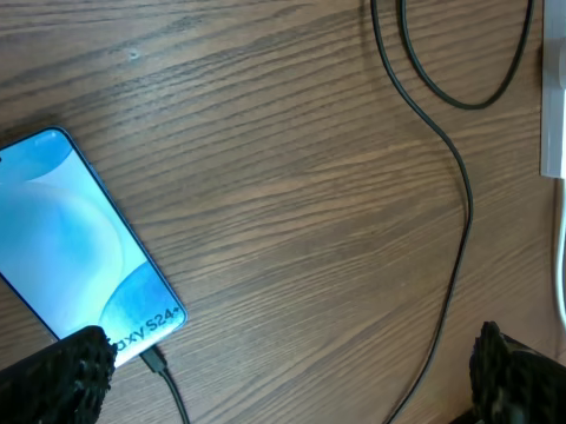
Measured along the approach axis, the fingertips are short of the phone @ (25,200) by 12.9 centimetres.
In the photo, the phone is found to the left of the gripper.
